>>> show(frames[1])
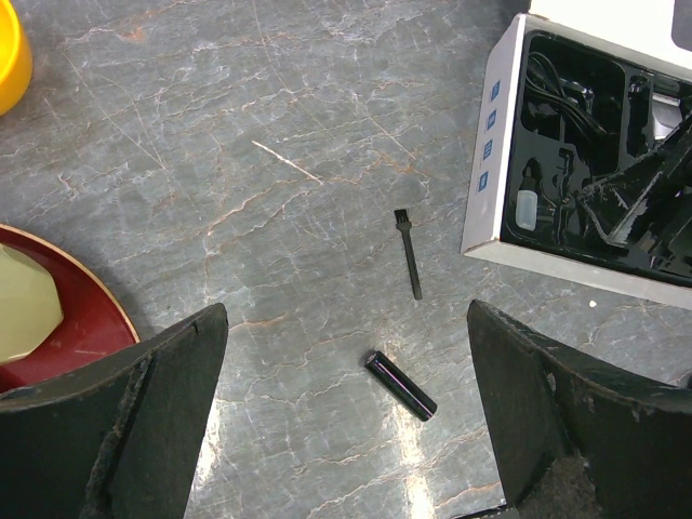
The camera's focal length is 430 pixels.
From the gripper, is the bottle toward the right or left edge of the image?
right

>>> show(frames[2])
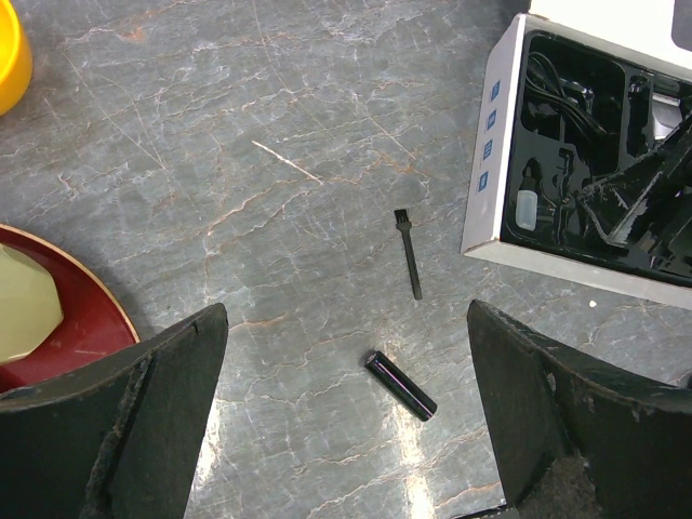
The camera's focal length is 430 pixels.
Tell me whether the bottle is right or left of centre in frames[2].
right

